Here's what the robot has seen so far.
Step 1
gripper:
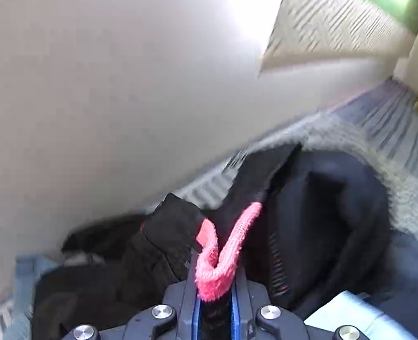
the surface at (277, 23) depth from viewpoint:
32.1 cm
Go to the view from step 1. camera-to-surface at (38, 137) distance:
23.7 cm
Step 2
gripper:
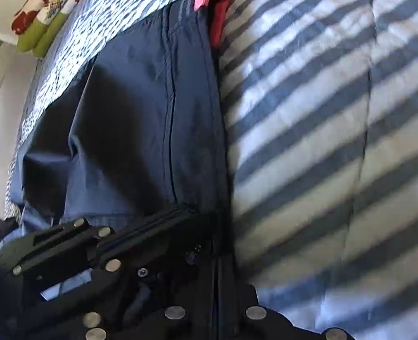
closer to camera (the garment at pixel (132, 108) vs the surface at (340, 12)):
the surface at (340, 12)
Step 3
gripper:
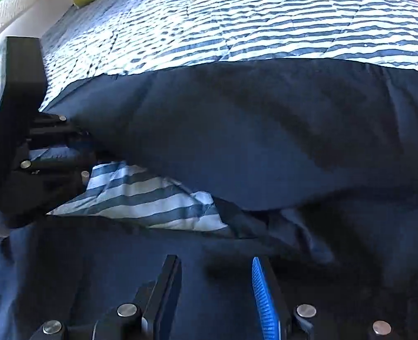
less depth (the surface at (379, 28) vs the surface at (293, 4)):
the surface at (379, 28)
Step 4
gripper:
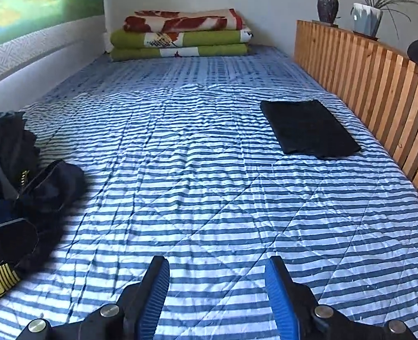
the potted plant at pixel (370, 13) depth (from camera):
78.1 cm
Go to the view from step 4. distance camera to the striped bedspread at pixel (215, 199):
47.6 cm
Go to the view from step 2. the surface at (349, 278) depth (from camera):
8.7 cm
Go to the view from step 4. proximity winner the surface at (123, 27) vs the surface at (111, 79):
the surface at (111, 79)
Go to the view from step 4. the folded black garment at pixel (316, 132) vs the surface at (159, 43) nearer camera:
the folded black garment at pixel (316, 132)
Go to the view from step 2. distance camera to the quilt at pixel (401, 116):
8.6 cm
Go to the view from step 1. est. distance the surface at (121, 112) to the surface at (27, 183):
14.6 cm
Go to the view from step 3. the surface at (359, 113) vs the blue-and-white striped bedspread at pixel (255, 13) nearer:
the surface at (359, 113)
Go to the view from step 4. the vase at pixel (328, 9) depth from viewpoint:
113.7 cm
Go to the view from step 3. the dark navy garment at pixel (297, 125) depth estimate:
17.7 cm
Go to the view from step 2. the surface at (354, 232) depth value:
9.1 cm
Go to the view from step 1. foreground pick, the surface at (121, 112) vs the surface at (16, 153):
the surface at (16, 153)
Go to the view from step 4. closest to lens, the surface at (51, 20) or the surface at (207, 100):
the surface at (207, 100)
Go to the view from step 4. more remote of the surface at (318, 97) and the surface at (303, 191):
the surface at (318, 97)
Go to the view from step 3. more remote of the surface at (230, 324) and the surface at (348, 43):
the surface at (348, 43)
